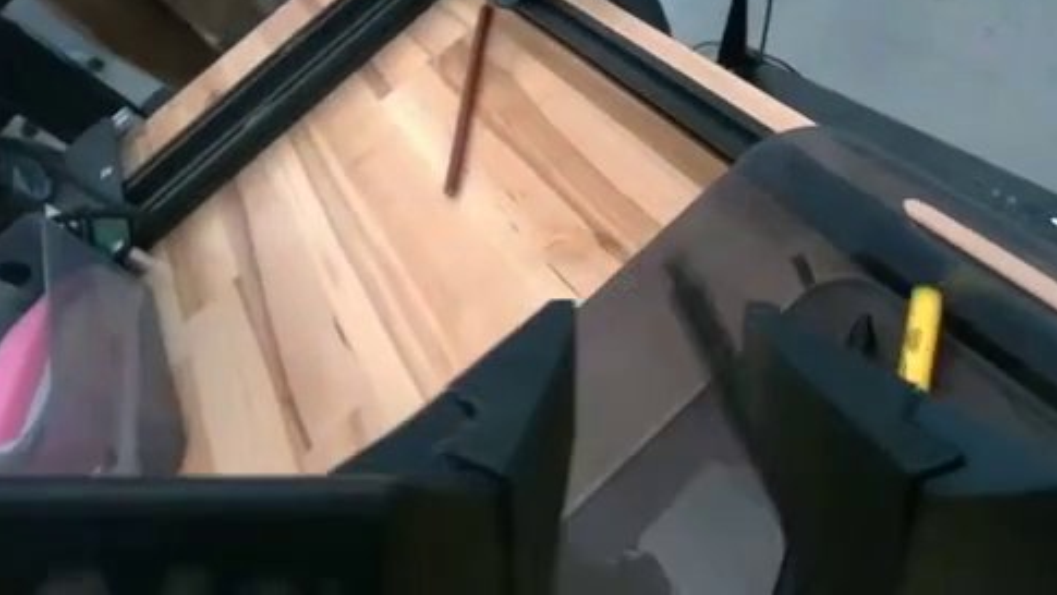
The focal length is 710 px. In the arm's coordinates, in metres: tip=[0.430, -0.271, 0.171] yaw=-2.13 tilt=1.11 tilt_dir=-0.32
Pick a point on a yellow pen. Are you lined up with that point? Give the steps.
Yellow pen: pixel (918, 336)
Going straight down, the gripper lands at: (853, 575)
Offset right in the image: about 0.039 m
Offset up in the image: about 0.067 m
Image right, in the arm's axes = (cos(yaw), sin(yaw)) = (cos(-2.13), sin(-2.13)) = (-0.531, -0.848)
Image up, in the arm's axes = (-sin(yaw), cos(yaw)) = (0.848, -0.531)
Move = offset right * image right + offset up * image up = 0.039 * (-0.531, -0.848) + 0.067 * (0.848, -0.531) = (0.036, -0.069) m
Goal = tip + move = (0.430, -0.271) + (0.036, -0.069) = (0.466, -0.340) m
Length of the move = sqrt(0.036^2 + (-0.069)^2) = 0.078 m
Lined up (within 0.02 m)? 0.078 >= 0.02, so no
